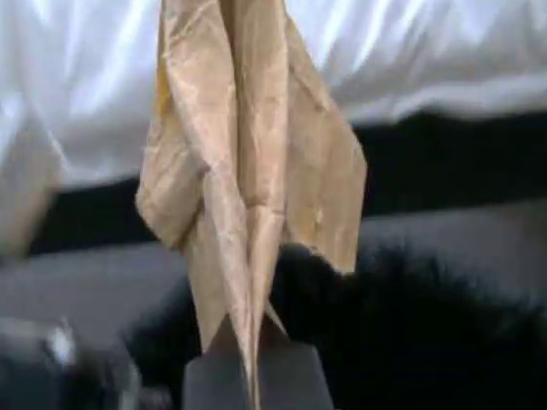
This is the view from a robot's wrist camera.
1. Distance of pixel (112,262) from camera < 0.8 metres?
yes
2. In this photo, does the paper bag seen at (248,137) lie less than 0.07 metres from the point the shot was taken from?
no
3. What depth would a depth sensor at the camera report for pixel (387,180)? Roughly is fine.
Seen from the camera, pixel (387,180) lies at a depth of 0.63 metres.
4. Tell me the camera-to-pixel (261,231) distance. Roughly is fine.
Pixel (261,231) has a depth from the camera of 0.12 metres.
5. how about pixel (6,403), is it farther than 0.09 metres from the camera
yes
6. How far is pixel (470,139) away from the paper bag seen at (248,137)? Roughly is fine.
The real-world distance between pixel (470,139) and the paper bag seen at (248,137) is approximately 0.54 metres.
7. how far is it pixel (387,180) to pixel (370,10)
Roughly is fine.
The distance from pixel (387,180) to pixel (370,10) is 0.16 metres.
